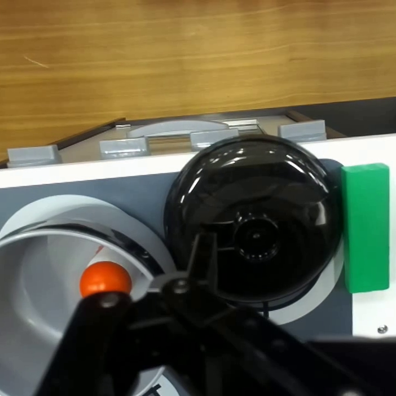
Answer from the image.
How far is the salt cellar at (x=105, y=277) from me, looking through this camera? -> From where the picture was taken, the salt cellar at (x=105, y=277) is about 23cm away.
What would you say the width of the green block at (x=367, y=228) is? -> For the green block at (x=367, y=228), the width is 3cm.
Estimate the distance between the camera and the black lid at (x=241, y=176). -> In this image, the depth of the black lid at (x=241, y=176) is roughly 26cm.
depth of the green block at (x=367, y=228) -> The green block at (x=367, y=228) is at a depth of 27cm.
